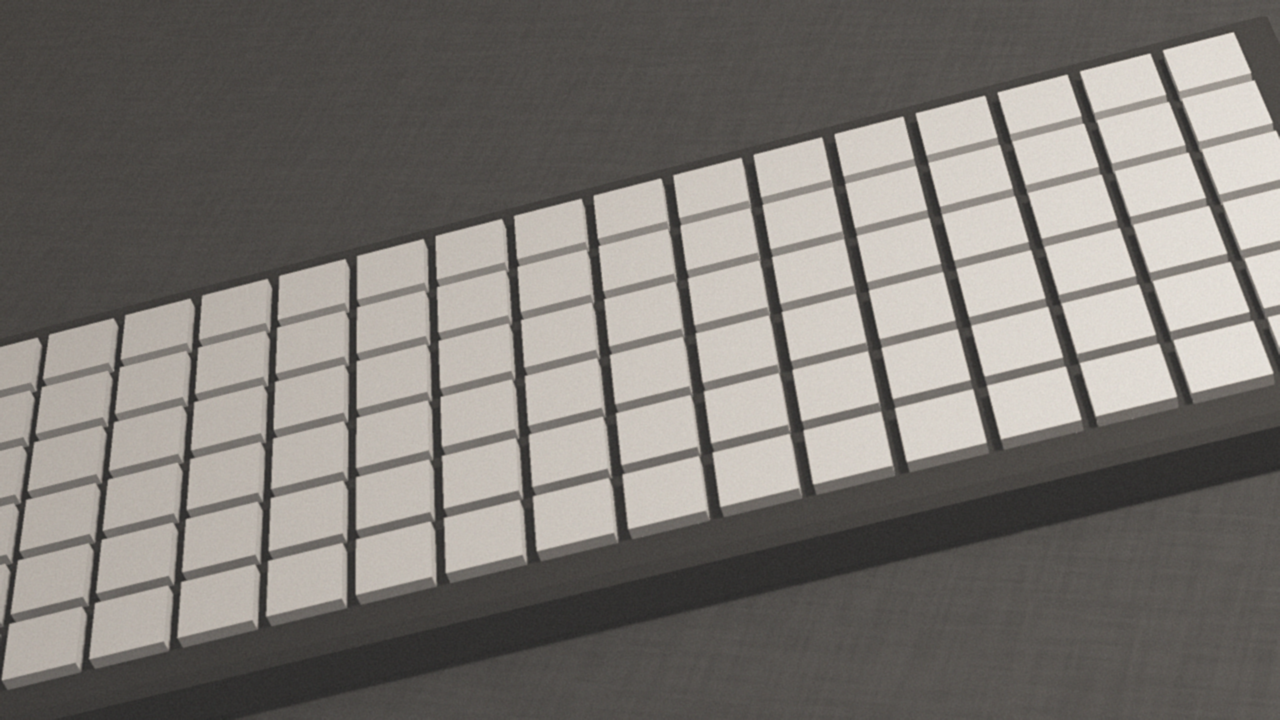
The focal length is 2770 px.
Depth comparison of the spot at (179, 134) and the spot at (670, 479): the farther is the spot at (179, 134).
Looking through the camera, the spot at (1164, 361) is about 0.548 metres away.
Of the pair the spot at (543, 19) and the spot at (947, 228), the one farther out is the spot at (543, 19).
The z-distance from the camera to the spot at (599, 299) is 0.613 metres.
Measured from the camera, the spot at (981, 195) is 0.601 metres away.
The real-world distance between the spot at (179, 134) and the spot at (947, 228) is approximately 0.234 metres.
